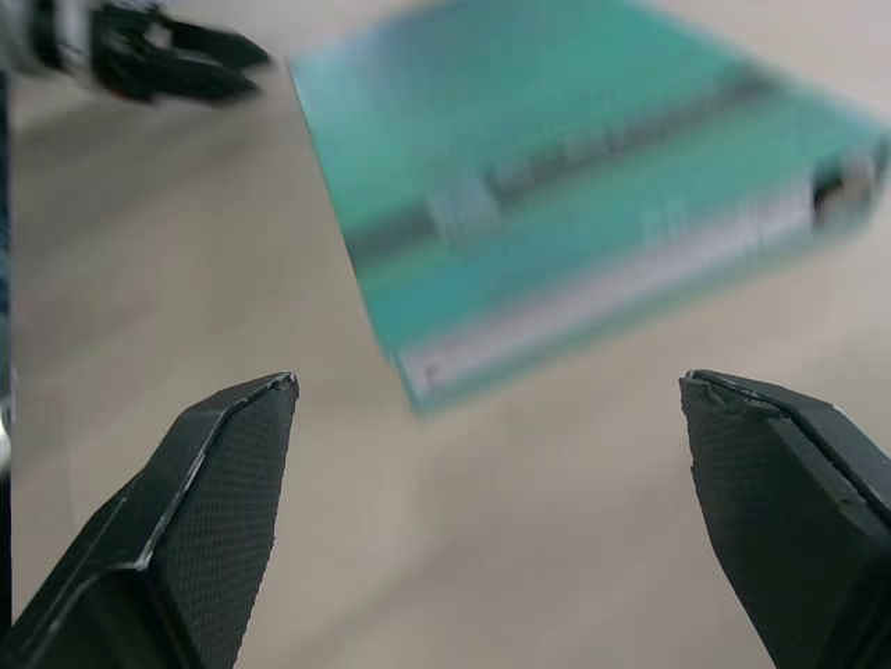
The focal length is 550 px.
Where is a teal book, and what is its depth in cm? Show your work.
Pixel: (552, 167)
Edge pixels: (344, 241), (768, 71)
Span in pixels = √((768 - 344)² + (241 - 71)²) = 457 px
True span ≈ 15.9 cm
Distance = focal length · true span / span in pixels = 550 · 15.9 / 457 = 19.1 cm
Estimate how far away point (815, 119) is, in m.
0.170
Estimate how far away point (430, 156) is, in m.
0.204
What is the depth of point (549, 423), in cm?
15.8
